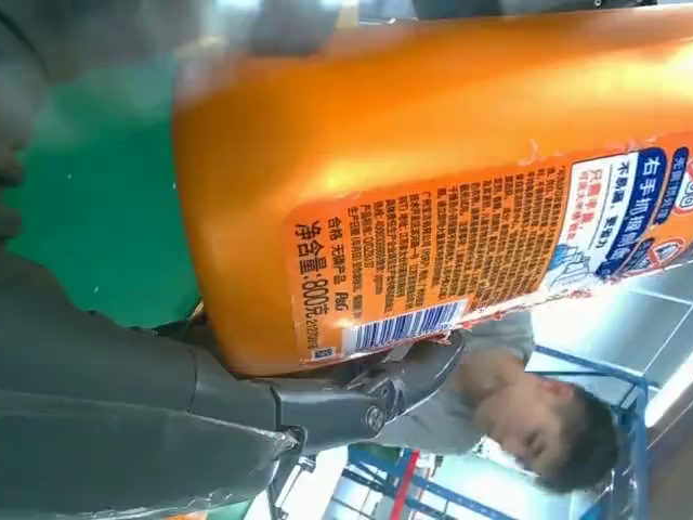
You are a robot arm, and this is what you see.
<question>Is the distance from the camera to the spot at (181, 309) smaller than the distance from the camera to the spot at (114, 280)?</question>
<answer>nope</answer>
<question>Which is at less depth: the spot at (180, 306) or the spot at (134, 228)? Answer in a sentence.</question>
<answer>For the spot at (180, 306) versus the spot at (134, 228), closer to the camera is the spot at (134, 228).</answer>
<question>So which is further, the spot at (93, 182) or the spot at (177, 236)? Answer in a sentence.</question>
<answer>Seen from the camera, of the spot at (93, 182) and the spot at (177, 236) the further one is the spot at (177, 236).</answer>
